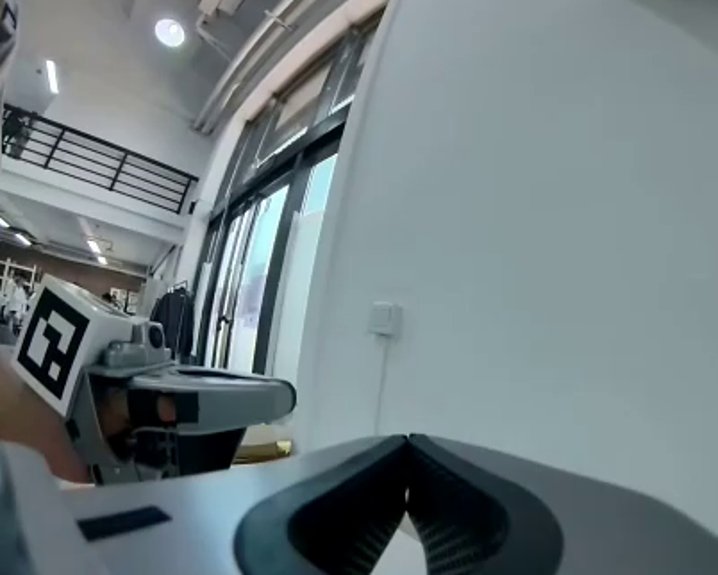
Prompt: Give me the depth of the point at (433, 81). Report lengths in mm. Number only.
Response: 831

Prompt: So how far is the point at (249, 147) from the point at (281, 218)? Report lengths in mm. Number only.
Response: 2601

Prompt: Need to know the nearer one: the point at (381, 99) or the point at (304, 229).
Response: point at (381, 99)

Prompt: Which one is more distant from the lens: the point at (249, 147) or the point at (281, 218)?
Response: point at (249, 147)

